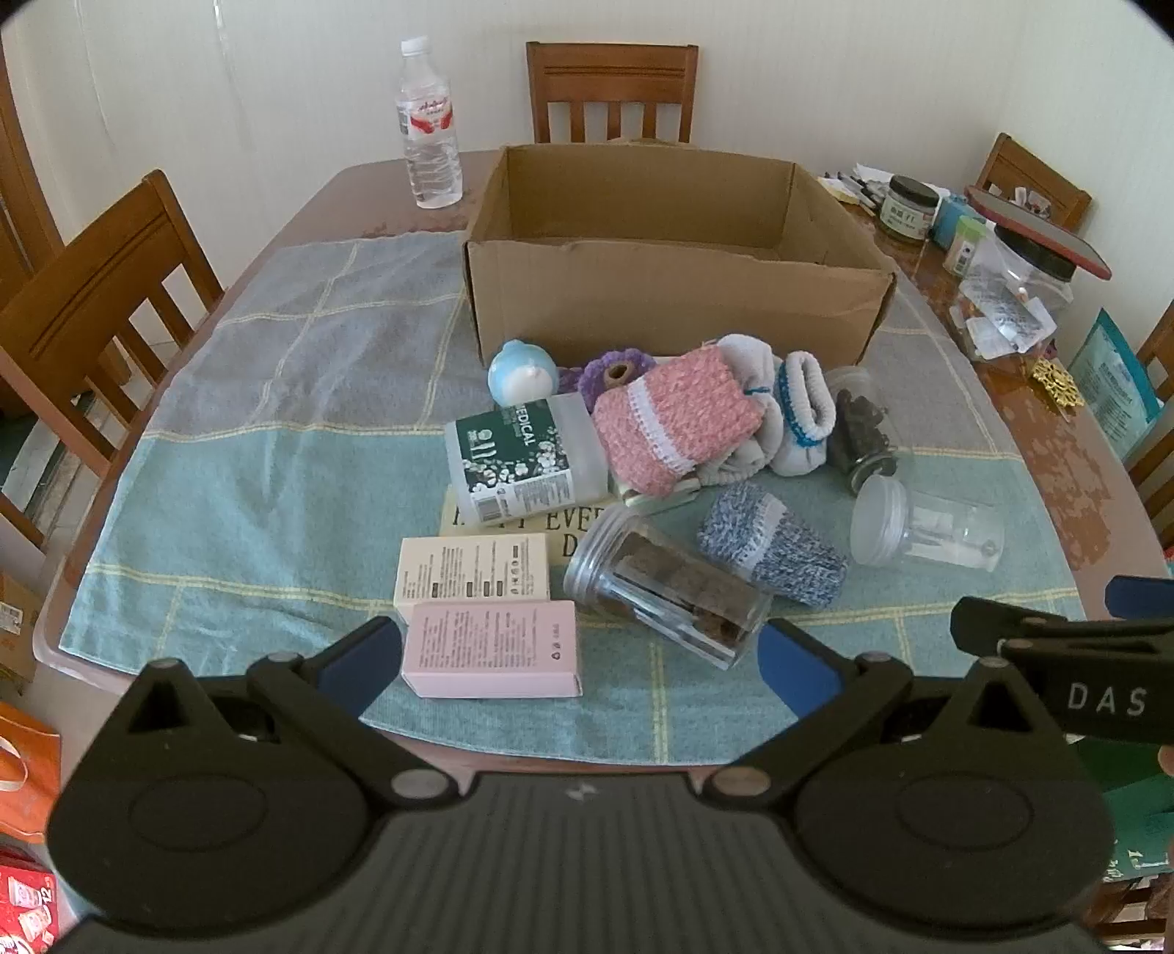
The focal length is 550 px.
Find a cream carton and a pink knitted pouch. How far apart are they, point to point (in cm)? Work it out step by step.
Cream carton: at (472, 576), depth ≈ 26.5 cm
Pink knitted pouch: at (670, 420), depth ≈ 27.9 cm
Gap across the image ≈ 12.7 cm
Depth gap = 27.9 − 26.5 = 1.4 cm
Straight-line distance = √(gap across the image² + depth gap²) = √(12.7² + 1.4²) = 12.8 cm
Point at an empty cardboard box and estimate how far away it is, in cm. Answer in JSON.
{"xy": [659, 295], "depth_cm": 33.1}
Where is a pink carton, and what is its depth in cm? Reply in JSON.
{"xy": [495, 648], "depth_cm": 23.5}
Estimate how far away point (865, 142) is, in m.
1.069
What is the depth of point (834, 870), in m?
0.041
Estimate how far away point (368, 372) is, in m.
0.384
